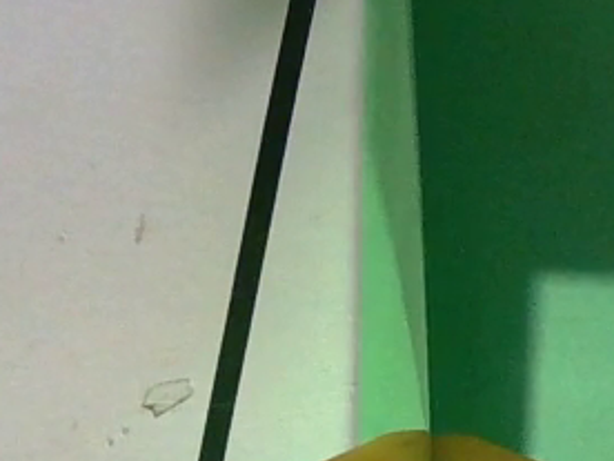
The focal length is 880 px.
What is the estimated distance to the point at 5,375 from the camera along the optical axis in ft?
0.311

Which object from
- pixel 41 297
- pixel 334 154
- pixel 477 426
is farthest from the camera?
pixel 477 426

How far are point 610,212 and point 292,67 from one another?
0.247 ft

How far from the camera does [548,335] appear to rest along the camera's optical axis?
0.502 ft

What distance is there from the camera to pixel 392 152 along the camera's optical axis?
4.64 inches

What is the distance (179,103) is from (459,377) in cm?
6.9

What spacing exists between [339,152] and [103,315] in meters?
0.036

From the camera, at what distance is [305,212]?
0.375 feet

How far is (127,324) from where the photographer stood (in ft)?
0.335

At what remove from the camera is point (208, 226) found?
10.5 centimetres

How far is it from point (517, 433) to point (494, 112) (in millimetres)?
59

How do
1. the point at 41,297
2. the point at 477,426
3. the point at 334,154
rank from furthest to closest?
the point at 477,426
the point at 334,154
the point at 41,297

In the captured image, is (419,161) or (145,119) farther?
(419,161)

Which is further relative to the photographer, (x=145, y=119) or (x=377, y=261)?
(x=377, y=261)

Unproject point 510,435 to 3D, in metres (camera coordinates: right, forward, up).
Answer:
(0.036, 0.154, -0.036)

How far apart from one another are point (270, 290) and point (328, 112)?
0.078ft

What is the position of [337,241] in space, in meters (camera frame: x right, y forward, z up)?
(0.004, 0.119, -0.001)

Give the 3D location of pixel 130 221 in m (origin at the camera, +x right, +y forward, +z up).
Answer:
(-0.019, 0.099, 0.001)

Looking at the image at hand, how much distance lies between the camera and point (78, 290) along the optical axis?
97mm

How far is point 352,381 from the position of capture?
0.420ft

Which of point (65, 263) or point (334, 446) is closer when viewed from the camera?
point (65, 263)

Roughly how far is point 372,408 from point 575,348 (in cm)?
4.8

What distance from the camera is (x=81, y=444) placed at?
0.102 meters
